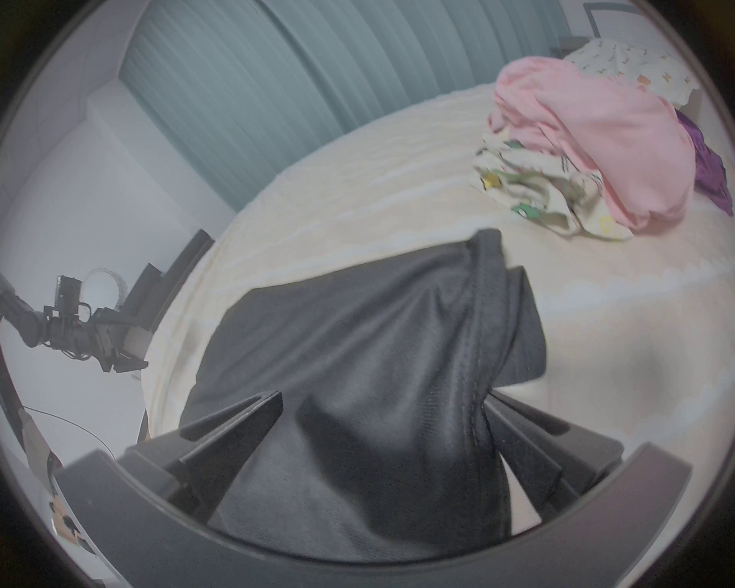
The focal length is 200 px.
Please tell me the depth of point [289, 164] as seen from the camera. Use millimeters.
1431
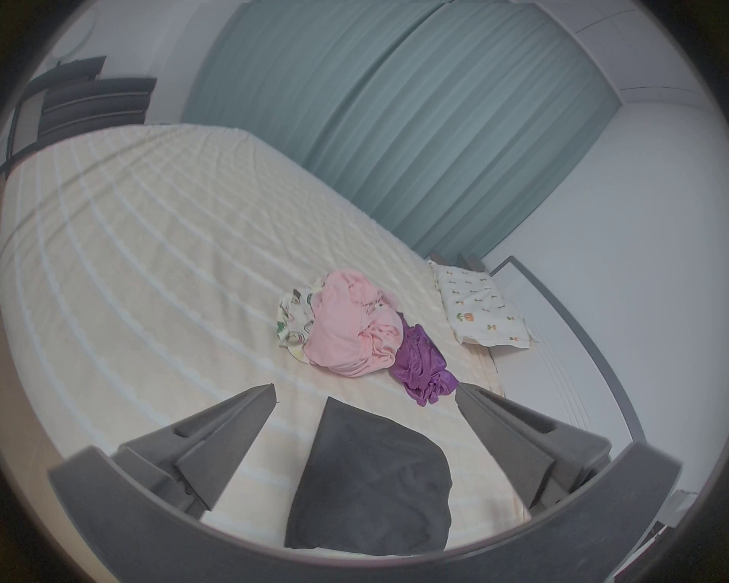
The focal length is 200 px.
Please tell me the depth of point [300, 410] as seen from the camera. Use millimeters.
274
